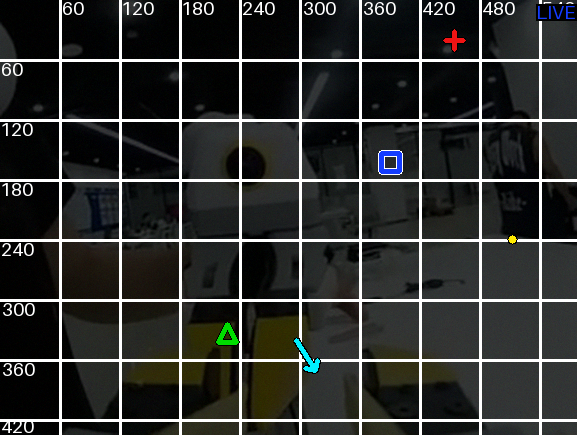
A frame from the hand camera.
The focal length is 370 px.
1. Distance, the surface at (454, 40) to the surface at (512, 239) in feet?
8.7 feet
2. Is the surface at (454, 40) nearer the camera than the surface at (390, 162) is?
Yep
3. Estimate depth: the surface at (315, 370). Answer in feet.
2.5 feet
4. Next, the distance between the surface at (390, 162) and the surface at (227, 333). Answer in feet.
17.7 feet
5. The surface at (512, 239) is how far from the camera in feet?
5.3 feet
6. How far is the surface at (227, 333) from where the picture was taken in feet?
0.5 feet
